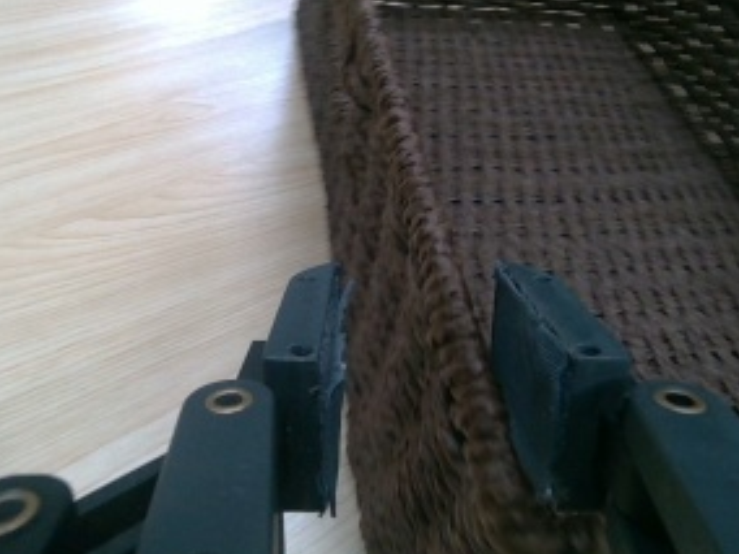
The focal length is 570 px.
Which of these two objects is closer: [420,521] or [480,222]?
[420,521]

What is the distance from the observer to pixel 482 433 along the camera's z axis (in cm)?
8.8

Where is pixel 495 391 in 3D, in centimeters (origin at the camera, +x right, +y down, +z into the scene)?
(2.1, 1.9, 9.2)

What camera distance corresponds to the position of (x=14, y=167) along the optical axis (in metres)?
0.27

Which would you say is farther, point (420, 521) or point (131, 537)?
point (420, 521)

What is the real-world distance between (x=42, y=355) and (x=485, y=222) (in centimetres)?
20.4

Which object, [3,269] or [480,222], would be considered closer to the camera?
[3,269]

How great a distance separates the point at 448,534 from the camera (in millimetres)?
97

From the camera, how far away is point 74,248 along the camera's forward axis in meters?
0.24

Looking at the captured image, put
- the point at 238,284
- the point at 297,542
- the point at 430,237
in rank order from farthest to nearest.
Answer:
the point at 238,284, the point at 297,542, the point at 430,237

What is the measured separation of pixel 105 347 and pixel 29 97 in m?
0.17

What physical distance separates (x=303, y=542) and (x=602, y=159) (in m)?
0.26

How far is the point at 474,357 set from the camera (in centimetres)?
9.5

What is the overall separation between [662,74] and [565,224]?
0.17m

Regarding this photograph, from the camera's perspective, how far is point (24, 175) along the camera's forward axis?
26.3cm

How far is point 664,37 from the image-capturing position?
0.38 meters

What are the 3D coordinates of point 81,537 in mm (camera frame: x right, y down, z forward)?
(-31, 28, 60)

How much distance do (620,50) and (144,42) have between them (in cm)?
31.7

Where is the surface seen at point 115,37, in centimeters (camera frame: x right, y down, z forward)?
(-15.5, -14.6, 34.0)

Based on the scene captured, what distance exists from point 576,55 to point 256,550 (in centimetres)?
40.6

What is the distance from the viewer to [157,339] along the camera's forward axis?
225mm

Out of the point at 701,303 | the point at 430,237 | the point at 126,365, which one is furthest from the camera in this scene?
the point at 701,303

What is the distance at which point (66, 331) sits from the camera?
220mm
